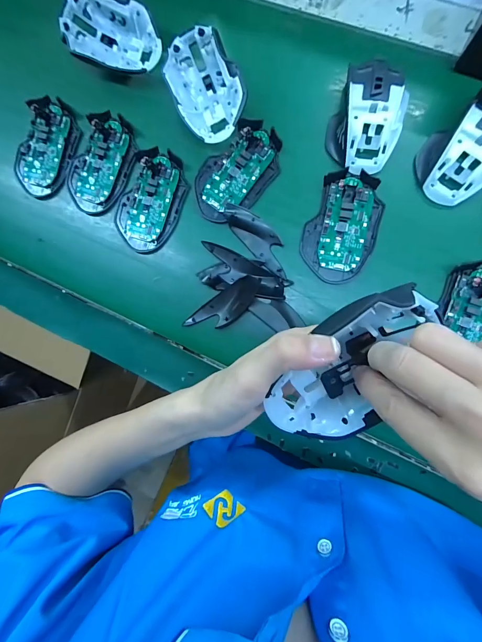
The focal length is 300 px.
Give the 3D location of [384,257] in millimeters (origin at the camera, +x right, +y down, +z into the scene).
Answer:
(152, -67, 321)

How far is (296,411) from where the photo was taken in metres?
0.204

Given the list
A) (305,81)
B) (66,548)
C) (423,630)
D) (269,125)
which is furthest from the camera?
(269,125)

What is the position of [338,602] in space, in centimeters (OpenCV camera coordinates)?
(6.0, 17.2, 18.6)

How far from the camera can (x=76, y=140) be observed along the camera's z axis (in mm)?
369

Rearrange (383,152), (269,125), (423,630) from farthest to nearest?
(269,125)
(383,152)
(423,630)

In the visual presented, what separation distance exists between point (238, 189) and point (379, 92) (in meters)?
0.163

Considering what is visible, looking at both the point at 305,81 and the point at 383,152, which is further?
the point at 305,81

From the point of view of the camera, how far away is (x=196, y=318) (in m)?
0.345

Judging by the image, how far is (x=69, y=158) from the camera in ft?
1.209

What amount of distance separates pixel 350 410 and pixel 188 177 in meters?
0.304

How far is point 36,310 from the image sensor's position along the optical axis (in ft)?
1.211

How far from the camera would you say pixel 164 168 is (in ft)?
1.138

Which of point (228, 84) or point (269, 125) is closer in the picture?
point (228, 84)

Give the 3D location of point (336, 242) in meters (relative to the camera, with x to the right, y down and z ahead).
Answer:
(0.101, -0.084, 0.322)

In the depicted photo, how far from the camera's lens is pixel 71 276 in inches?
15.85

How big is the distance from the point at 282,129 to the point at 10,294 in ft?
1.426

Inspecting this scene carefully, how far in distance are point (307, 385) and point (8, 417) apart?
41.0 centimetres

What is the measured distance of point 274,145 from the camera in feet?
1.106

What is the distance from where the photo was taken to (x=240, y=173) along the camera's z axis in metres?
0.338

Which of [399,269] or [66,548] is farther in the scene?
[399,269]

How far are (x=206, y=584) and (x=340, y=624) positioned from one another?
80mm

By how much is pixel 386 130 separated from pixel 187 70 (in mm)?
226
